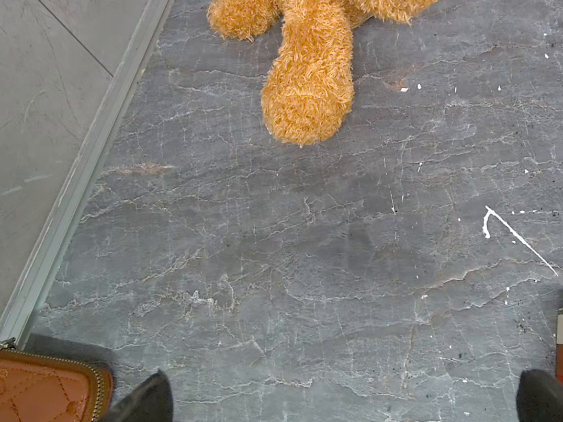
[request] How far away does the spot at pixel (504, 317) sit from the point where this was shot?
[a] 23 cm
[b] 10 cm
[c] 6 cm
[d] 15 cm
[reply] [a]
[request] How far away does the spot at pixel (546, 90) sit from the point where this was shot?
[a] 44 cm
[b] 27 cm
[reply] [b]
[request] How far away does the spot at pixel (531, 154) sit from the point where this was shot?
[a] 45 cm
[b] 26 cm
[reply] [b]
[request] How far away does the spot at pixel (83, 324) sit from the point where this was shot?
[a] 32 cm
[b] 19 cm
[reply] [a]
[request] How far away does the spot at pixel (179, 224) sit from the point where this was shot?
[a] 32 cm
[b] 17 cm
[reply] [a]
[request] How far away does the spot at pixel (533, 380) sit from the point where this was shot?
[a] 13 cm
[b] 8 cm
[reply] [b]
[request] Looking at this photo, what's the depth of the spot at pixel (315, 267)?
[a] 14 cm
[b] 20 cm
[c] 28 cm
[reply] [c]
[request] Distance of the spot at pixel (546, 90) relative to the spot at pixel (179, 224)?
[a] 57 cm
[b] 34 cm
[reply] [b]
